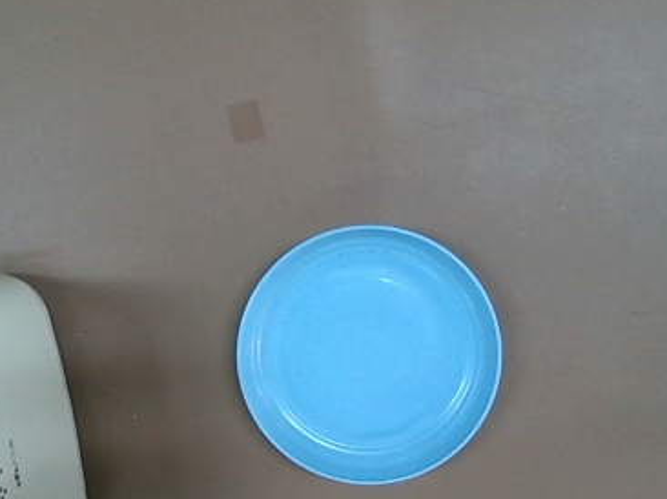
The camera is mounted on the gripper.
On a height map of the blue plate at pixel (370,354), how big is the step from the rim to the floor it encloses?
0.012 m

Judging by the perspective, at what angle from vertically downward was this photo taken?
1°

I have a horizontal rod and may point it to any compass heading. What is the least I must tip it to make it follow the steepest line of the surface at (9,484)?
87°

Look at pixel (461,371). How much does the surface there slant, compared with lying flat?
10°

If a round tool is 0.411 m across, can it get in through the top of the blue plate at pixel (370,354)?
Nope

